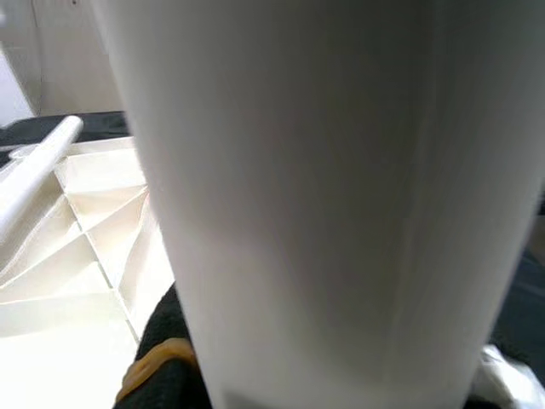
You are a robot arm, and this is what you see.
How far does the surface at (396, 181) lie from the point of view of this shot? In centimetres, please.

approximately 4.3 centimetres

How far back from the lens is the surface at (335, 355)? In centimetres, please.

approximately 6.1 centimetres

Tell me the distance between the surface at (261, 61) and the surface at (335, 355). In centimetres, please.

approximately 5.0 centimetres

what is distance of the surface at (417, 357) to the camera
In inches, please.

approximately 2.4 inches

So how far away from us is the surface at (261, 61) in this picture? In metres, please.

approximately 0.039 metres

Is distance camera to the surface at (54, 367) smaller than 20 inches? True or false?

true

